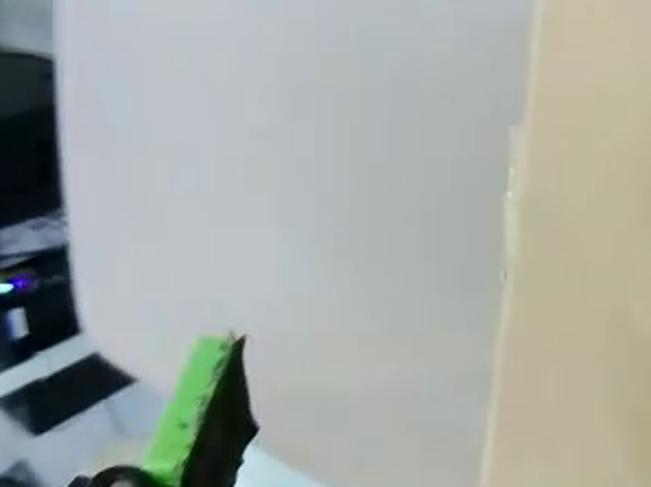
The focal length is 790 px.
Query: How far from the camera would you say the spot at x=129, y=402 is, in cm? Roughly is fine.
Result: 222cm from the camera.
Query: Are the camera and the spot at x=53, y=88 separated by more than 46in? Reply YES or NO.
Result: YES.
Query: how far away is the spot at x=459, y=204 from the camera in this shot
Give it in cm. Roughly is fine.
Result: About 38cm from the camera.
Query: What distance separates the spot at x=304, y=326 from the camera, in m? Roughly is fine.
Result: Its depth is about 0.48m.
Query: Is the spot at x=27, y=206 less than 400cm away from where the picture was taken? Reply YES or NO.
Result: YES.
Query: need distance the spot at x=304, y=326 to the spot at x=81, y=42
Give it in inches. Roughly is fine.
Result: Approximately 10in.
